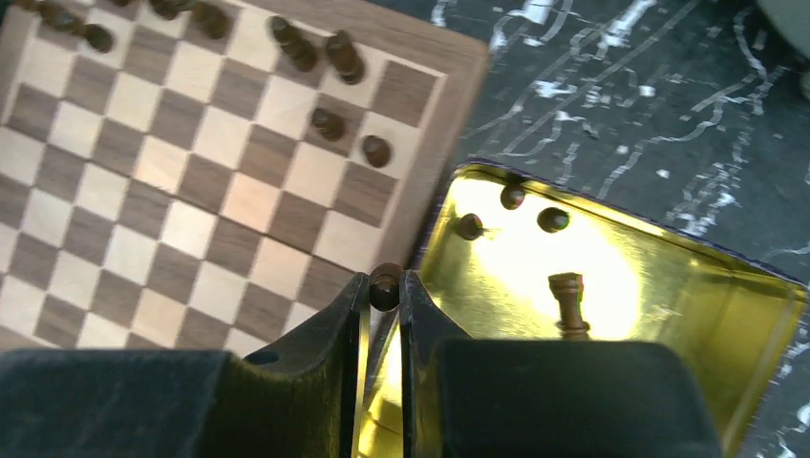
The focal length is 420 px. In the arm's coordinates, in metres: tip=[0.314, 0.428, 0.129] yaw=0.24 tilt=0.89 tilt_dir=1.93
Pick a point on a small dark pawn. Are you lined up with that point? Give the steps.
Small dark pawn: at (347, 62)
Spot straight below the gripper: (385, 281)
Gap right in the image ≈ -0.028 m
Gap up in the image ≈ 0.104 m
Image right, in the arm's axes = (cos(yaw), sin(yaw)) = (cos(0.24), sin(0.24)) = (0.971, 0.238)
Image up, in the arm's axes = (-sin(yaw), cos(yaw)) = (-0.238, 0.971)
Move = gap right × image right + gap up × image up = -0.028 × (0.971, 0.238) + 0.104 × (-0.238, 0.971) = (-0.052, 0.094) m
Target = tip + move = (0.314, 0.428) + (-0.052, 0.094) = (0.262, 0.522) m
Distance to move = √((-0.052)² + 0.094²) = 0.107 m
Lined up (within 0.02 m)? 0.107 ≥ 0.02, so no
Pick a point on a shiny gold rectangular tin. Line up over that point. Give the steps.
Shiny gold rectangular tin: at (676, 293)
Spot straight below the gripper: (385, 281)
Gap right in the image ≈ 0.149 m
Gap up in the image ≈ -0.017 m
Image right, in the arm's axes = (cos(yaw), sin(yaw)) = (cos(0.24), sin(0.24)) = (0.971, 0.238)
Image up, in the arm's axes = (-sin(yaw), cos(yaw)) = (-0.238, 0.971)
Move = gap right × image right + gap up × image up = 0.149 × (0.971, 0.238) + (-0.017) × (-0.238, 0.971) = (0.149, 0.019) m
Target = tip + move = (0.314, 0.428) + (0.149, 0.019) = (0.463, 0.447) m
Distance to move = √(0.149² + 0.019²) = 0.150 m
Already lined up (within 0.02 m)? 0.150 ≥ 0.02, so no
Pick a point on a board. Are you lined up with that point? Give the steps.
Board: at (195, 219)
Spot straight below the gripper: (385, 281)
Gap right in the image ≈ -0.129 m
Gap up in the image ≈ 0.027 m
Image right, in the arm's axes = (cos(yaw), sin(yaw)) = (cos(0.24), sin(0.24)) = (0.971, 0.238)
Image up, in the arm's axes = (-sin(yaw), cos(yaw)) = (-0.238, 0.971)
Move = gap right × image right + gap up × image up = -0.129 × (0.971, 0.238) + 0.027 × (-0.238, 0.971) = (-0.132, -0.004) m
Target = tip + move = (0.314, 0.428) + (-0.132, -0.004) = (0.182, 0.424) m
Distance to move = √((-0.132)² + (-0.004)²) = 0.132 m
Lined up (within 0.02 m)? 0.132 ≥ 0.02, so no
